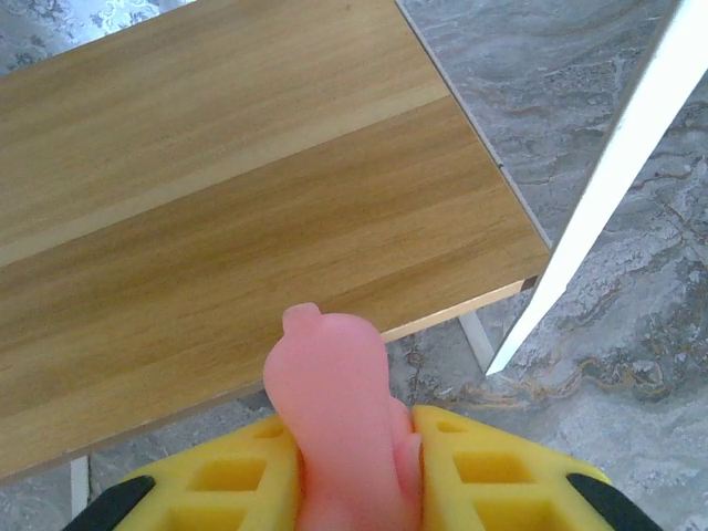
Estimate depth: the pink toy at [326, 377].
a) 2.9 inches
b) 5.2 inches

a

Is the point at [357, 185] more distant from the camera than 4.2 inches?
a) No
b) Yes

b

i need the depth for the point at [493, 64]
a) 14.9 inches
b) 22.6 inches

a

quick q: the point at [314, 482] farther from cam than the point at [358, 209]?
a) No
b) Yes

a

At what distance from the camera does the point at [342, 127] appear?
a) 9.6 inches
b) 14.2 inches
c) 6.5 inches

c

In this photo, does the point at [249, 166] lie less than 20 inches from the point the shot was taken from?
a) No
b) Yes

b

